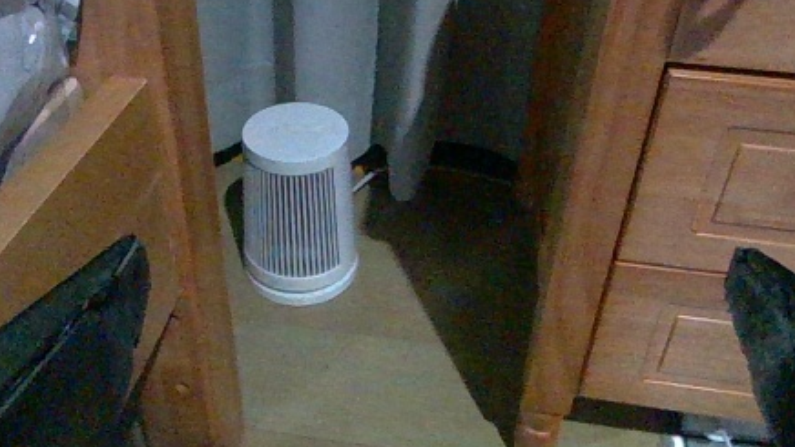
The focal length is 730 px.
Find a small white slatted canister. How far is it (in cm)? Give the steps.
Location: (296, 223)
Edge pixels: (298, 102), (301, 303)
Size in the image = √((301 - 298)² + (303 - 102)²) = 201 px
Physical size ≈ 22.4 cm
Depth = focal length · physical size / size in the image = 730 · 22.4 / 201 = 81.4 cm
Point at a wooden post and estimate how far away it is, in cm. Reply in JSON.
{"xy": [163, 31], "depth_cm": 39.8}
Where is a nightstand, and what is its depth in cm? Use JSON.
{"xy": [735, 143], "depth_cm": 42.2}
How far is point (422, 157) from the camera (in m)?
0.890
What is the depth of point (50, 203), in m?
0.305
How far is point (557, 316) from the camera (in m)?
0.525
